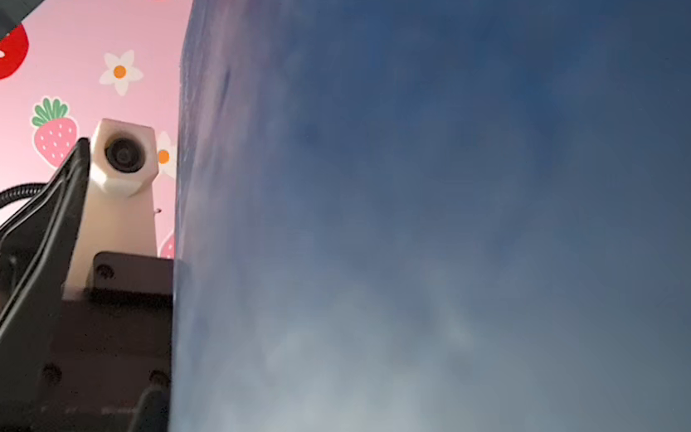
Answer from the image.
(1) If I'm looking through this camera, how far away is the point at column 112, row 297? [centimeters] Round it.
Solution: 22cm
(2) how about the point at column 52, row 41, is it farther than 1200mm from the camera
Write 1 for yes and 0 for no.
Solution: 0
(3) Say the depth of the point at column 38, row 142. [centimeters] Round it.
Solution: 71cm
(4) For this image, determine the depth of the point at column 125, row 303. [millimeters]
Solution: 228mm
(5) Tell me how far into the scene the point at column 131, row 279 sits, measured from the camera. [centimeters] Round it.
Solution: 23cm
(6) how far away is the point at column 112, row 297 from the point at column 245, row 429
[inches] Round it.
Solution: 7in
